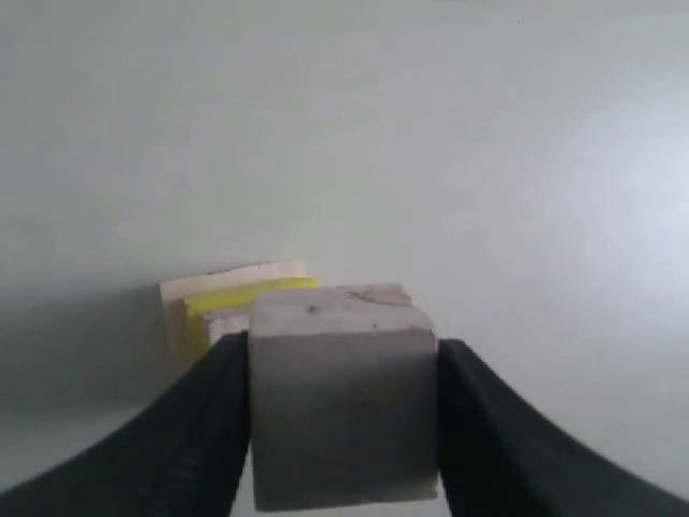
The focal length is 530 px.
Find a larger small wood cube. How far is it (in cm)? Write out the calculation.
Pixel: (342, 355)
Opposite edges: (251, 400), (435, 394)
Apparent size = sqrt((435 - 251)^2 + (400 - 394)^2) = 184 px
Actual size: about 3.7 cm
Depth = focal length * actual size / apparent size = 530 * 3.7 / 184 = 10.7 cm
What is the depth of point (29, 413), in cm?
32.8
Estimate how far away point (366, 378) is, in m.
0.107
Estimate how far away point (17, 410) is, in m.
0.326
